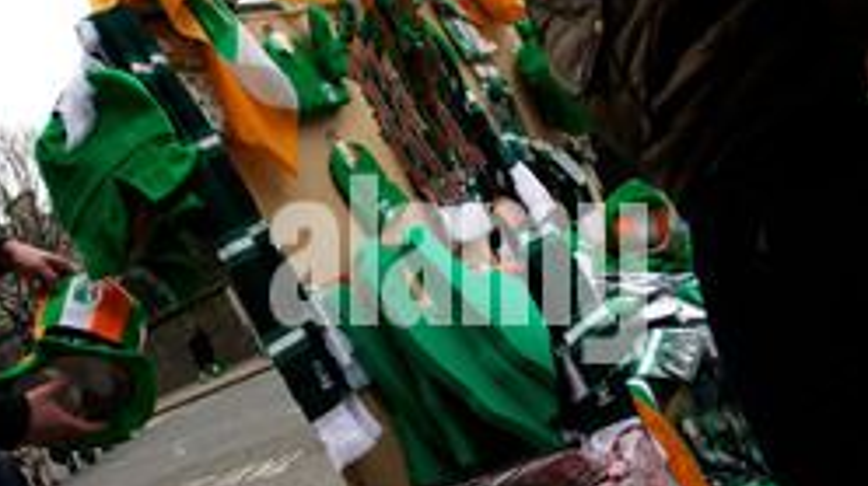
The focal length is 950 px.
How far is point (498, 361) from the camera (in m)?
1.536
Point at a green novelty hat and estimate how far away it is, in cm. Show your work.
Position in the image: (92, 354)
Edges: (61, 288), (127, 435)
Apparent span = √((127 - 61)² + (435 - 288)²) = 161 px
True span ≈ 22.7 cm
Depth = focal length × true span / apparent span = 950 × 22.7 / 161 = 133.9 cm
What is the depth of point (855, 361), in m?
0.669
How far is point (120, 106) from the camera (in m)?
1.482
